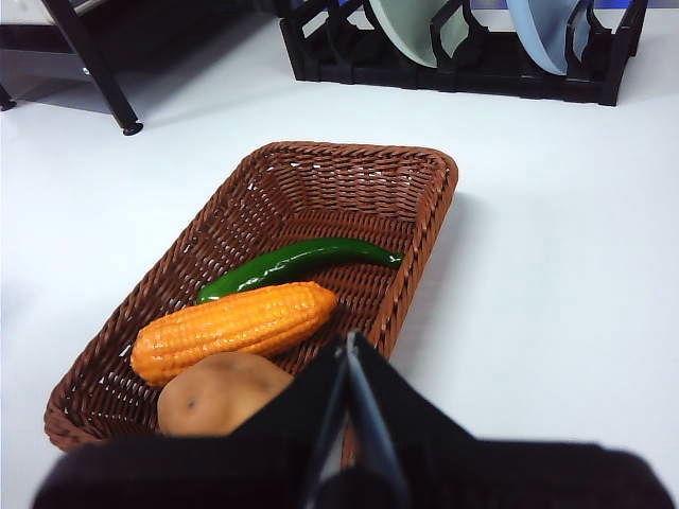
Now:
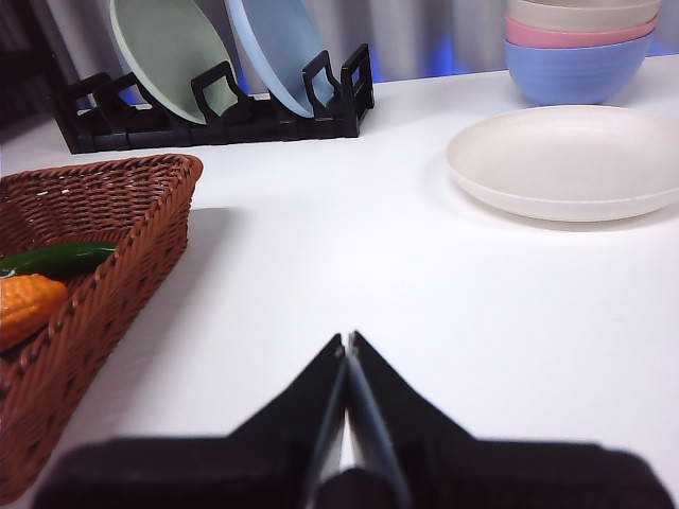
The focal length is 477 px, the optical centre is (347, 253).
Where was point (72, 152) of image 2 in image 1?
[297, 77]
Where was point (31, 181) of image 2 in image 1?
[287, 153]
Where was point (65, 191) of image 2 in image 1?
[316, 166]
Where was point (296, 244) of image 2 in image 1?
[542, 265]
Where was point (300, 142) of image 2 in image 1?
[542, 101]
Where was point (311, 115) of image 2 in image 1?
[562, 73]
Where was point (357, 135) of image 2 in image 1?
[614, 102]
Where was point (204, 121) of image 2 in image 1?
[434, 65]
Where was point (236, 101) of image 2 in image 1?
[467, 32]
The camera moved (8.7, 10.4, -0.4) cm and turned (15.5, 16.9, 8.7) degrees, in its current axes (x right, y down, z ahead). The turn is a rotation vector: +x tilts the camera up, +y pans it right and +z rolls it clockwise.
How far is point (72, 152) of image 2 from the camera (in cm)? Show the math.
Same point in image 1: (297, 77)
Lens distortion: small
With the camera's turn undone = (297, 77) rotated by (-15.5, -16.9, -8.7) degrees = (135, 226)
Parallax in y = 226 - 152 = 74 px
Pixels from centre = 226 - 253 = -27 px
Depth = (focal length × move down - pixels from centre × move ahead) / parallax = (477 × 10.4 - (-27) × (-0.4)) / 74 = (4960.8 - 10.8) / 74 = 4950 / 74 = 66.9 cm
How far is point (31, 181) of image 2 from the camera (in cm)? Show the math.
Same point in image 1: (287, 153)
Lens distortion: small
With the camera's turn undone = (287, 153) rotated by (-15.5, -16.9, -8.7) degrees = (130, 303)
Parallax in y = 303 - 181 = 122 px
Pixels from centre = 303 - 253 = 50 px
Depth = (focal length × move down - pixels from centre × move ahead) / parallax = (477 × 10.4 - 50 × (-0.4)) / 122 = (4960.8 - (-20)) / 122 = 4980.8 / 122 = 40.8 cm
